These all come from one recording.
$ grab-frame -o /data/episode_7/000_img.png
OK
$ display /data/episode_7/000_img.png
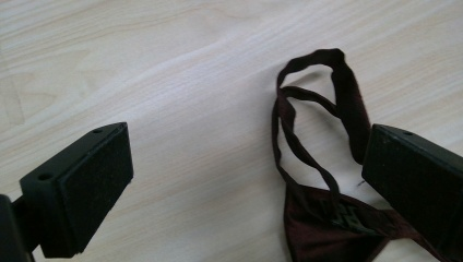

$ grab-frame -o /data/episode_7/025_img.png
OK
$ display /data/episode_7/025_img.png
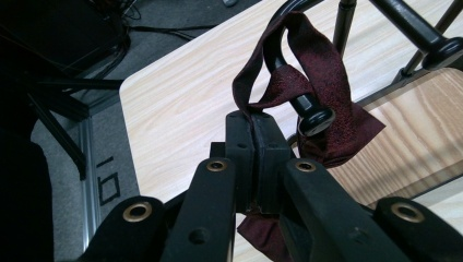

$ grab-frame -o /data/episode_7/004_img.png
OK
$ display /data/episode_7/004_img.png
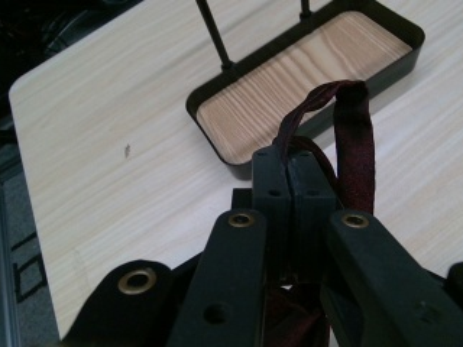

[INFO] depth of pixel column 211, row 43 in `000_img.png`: 158 mm
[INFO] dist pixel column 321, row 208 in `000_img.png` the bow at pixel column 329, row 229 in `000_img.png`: 11 mm
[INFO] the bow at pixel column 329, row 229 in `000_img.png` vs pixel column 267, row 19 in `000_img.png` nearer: the bow at pixel column 329, row 229 in `000_img.png`
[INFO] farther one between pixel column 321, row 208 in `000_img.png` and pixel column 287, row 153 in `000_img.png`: pixel column 287, row 153 in `000_img.png`
